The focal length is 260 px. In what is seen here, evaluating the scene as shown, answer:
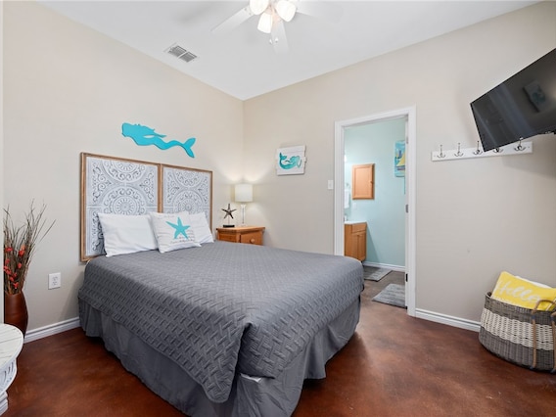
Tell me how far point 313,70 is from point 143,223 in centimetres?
258

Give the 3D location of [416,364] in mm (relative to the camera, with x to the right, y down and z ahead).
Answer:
(936, 1059, 1760)

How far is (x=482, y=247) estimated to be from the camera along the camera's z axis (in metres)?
2.28

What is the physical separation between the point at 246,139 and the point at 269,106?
61 cm

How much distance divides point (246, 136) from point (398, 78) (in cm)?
216

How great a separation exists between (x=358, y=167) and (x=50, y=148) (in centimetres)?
428

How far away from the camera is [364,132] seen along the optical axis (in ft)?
15.1

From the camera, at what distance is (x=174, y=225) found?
2.45m

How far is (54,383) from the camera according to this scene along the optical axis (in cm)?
150

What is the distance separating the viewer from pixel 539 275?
2.05 m

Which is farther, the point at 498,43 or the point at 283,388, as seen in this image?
the point at 498,43

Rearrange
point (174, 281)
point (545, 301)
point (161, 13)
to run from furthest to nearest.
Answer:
point (161, 13)
point (545, 301)
point (174, 281)

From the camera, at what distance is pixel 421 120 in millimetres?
2543

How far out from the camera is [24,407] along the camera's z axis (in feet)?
4.28

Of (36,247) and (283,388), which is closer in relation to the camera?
(283,388)

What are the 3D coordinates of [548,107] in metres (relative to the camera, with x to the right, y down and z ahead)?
(1.68, -0.63, 1.64)

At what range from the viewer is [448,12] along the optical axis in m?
2.17

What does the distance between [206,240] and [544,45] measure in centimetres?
339

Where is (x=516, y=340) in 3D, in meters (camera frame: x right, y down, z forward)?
(1.59, 0.88, 1.76)

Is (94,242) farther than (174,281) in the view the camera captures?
Yes

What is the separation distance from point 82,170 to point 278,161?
2205 millimetres

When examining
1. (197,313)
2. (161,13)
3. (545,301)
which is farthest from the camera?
(161,13)

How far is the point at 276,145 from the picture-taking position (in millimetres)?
3587
